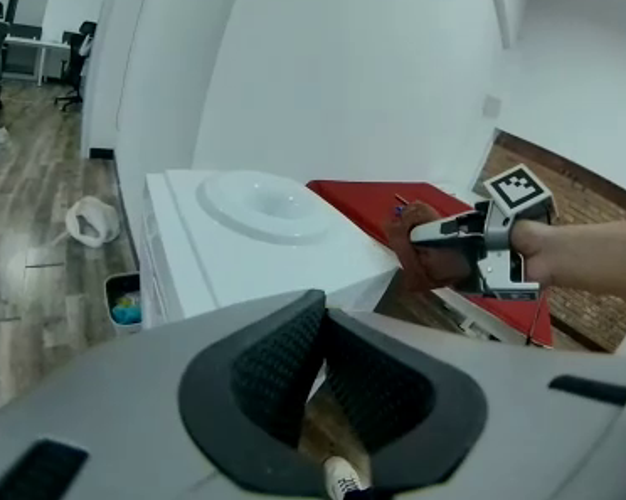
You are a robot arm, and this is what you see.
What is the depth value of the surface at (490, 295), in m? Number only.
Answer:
0.279
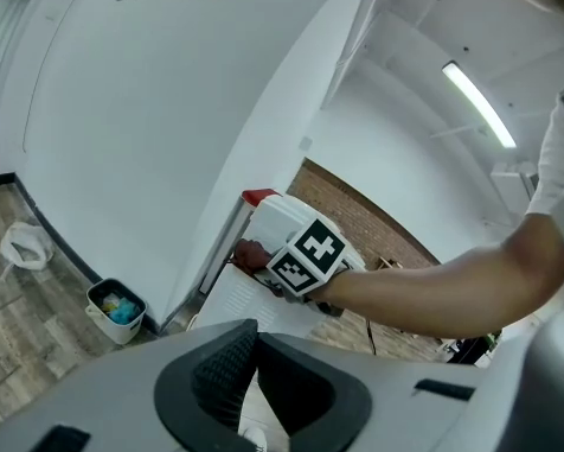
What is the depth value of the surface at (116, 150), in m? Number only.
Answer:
0.461
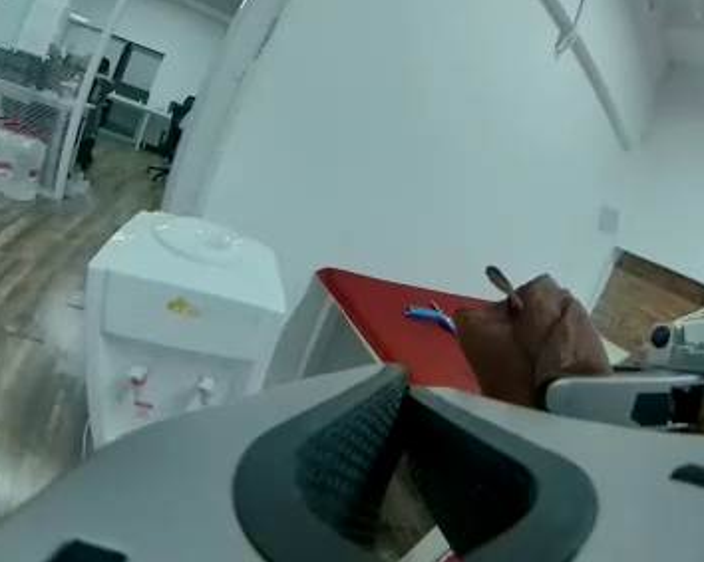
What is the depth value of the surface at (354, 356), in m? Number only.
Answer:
1.172
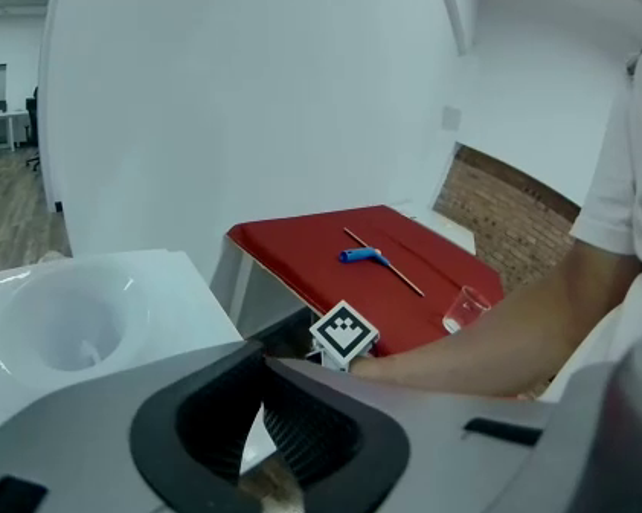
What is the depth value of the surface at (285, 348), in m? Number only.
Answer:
1.160
